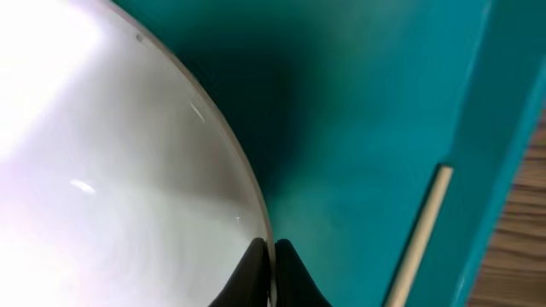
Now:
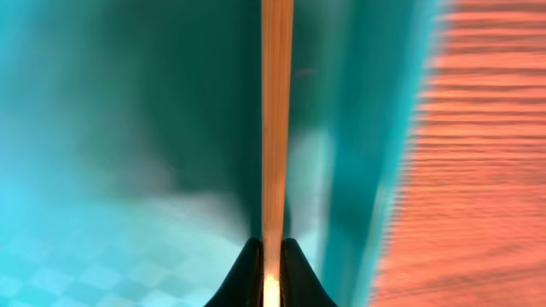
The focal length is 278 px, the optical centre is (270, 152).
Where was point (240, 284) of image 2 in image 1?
on the gripper
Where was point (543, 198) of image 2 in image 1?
out of view
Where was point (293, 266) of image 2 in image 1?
on the gripper
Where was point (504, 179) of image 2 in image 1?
out of view
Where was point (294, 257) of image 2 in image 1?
on the gripper
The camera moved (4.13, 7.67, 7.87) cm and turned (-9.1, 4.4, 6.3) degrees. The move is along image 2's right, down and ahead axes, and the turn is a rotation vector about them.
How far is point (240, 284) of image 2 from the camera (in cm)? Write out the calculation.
Same point in image 1: it moves with the camera, so can't triangulate
Depth ~ 6.4 cm
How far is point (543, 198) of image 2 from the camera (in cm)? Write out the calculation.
Same point in image 1: out of view, so can't triangulate
Depth ~ 10.4 cm
